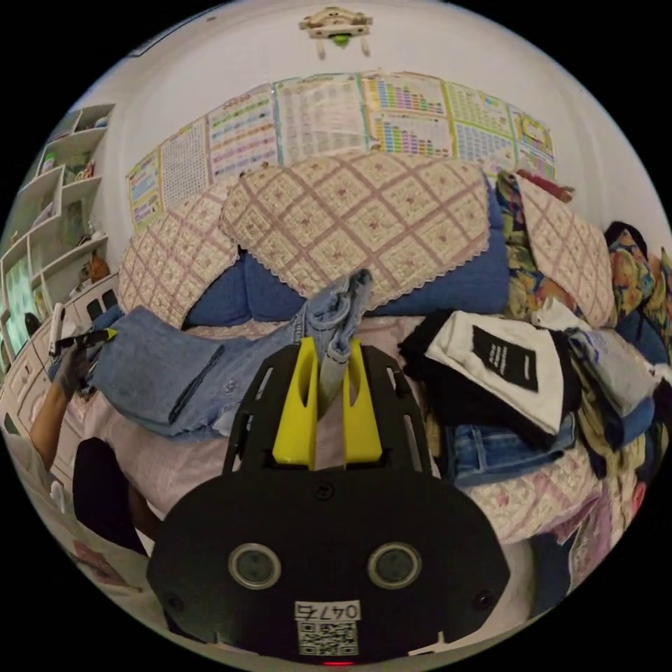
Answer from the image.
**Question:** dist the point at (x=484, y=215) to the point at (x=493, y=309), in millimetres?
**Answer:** Around 466 mm, point to point.

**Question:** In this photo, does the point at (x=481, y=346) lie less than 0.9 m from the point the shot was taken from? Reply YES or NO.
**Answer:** YES

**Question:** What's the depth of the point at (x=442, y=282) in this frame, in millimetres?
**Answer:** It's about 749 mm away.

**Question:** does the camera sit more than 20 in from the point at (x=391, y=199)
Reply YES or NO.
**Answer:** YES

